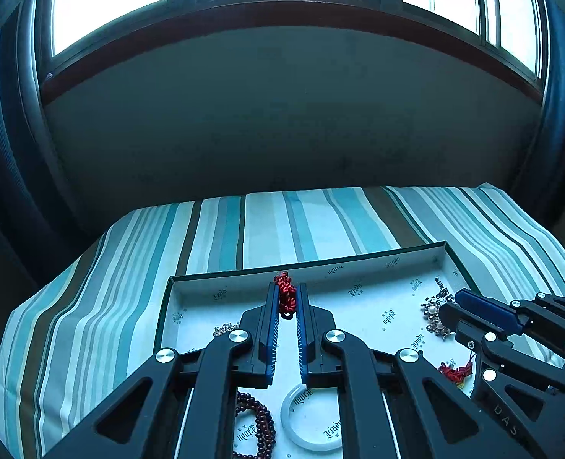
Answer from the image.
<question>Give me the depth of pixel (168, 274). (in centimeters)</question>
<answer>Around 29.6 cm</answer>
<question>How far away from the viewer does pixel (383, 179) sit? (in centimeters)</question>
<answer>Around 70.6 cm</answer>
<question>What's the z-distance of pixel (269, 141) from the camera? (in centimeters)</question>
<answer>Around 59.0 cm</answer>
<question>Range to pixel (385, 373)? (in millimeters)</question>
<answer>Around 59 mm</answer>
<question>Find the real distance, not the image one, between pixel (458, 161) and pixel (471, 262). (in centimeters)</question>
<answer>Around 64.5 cm</answer>
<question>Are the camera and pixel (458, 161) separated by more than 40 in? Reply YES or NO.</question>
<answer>NO</answer>
